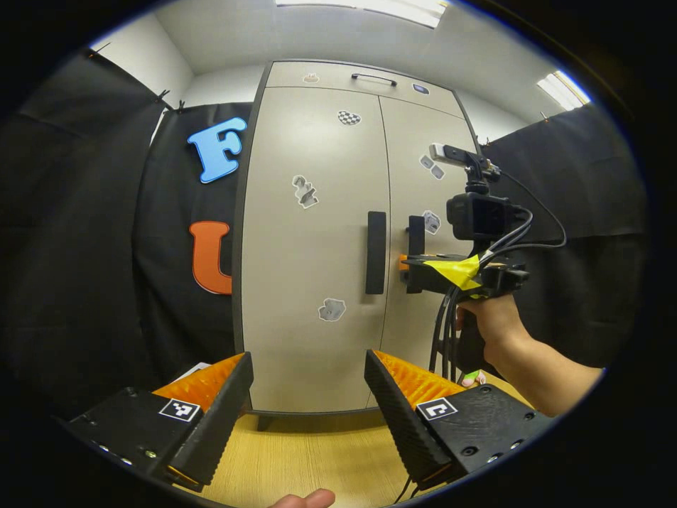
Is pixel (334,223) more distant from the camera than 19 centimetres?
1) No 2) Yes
2

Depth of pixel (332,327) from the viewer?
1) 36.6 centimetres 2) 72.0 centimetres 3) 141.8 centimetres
1

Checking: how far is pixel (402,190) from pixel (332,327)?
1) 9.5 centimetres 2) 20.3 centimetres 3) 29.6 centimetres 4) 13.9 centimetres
3

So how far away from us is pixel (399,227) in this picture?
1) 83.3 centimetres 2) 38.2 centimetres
2

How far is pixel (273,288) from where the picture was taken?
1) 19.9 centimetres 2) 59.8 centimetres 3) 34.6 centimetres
3

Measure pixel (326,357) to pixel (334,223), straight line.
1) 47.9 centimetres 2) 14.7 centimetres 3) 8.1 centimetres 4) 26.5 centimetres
4

